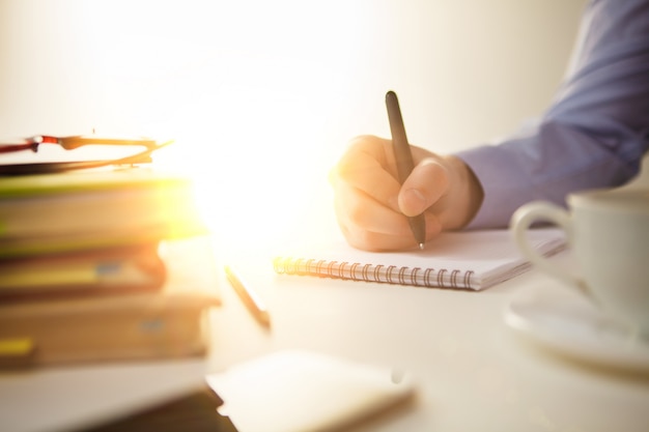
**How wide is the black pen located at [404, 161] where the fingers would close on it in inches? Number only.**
0.4

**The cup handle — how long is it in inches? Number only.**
2.5

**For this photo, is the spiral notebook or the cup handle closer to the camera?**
cup handle

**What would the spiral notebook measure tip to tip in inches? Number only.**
8.1

